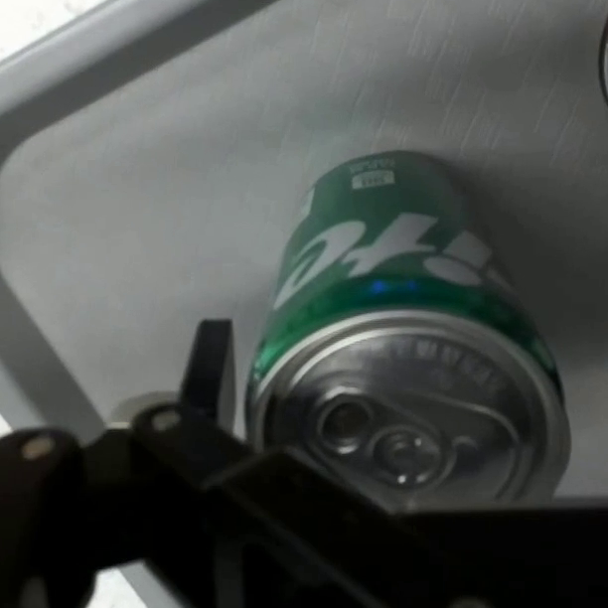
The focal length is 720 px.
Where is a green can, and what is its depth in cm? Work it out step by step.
Location: (407, 381)
Endpoints: (261, 342), (529, 319)
Size in pixels = sqrt((529 - 261)^2 + (342 - 319)^2) = 269 px
True size: about 4.7 cm
Depth = focal length * true size / size in pixels = 720 * 4.7 / 269 = 12.6 cm
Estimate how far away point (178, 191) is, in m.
0.22
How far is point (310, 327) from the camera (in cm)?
12.3
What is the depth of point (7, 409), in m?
0.23
